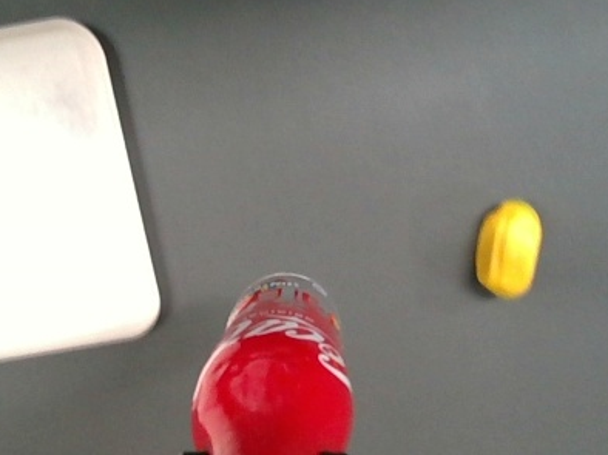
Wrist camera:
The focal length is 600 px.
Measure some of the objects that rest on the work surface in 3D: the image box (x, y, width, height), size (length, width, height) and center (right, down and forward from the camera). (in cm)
1. yellow plastic object: [475, 199, 67, 99], [8.0, 4.3, 4.6], [17.0, 1.5, 51.3] cm

